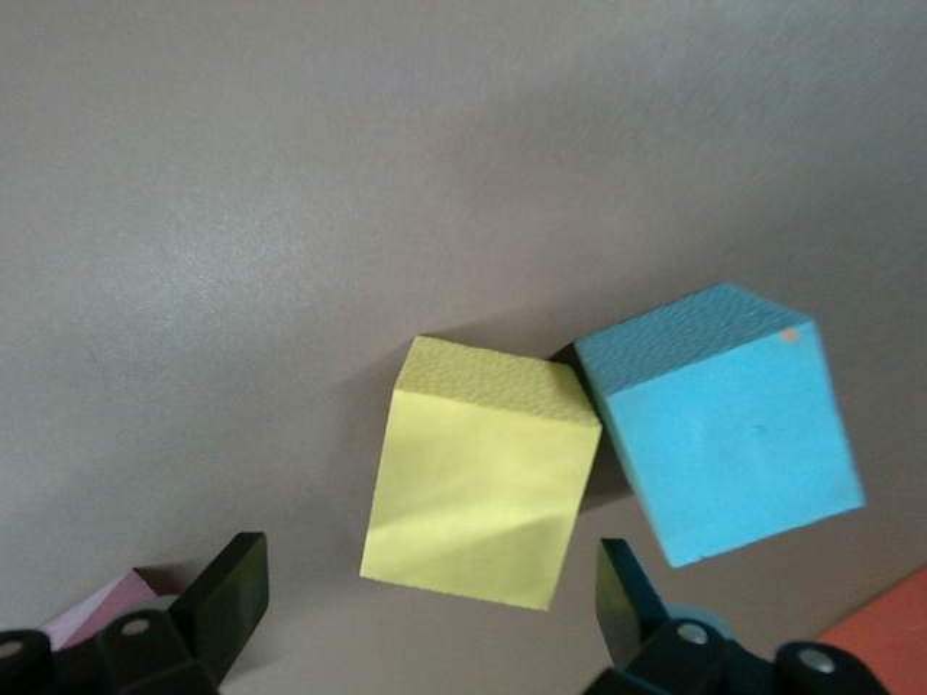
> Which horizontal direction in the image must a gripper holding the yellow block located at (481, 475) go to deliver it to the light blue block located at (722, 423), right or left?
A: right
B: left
A
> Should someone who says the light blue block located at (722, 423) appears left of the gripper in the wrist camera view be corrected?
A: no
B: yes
B
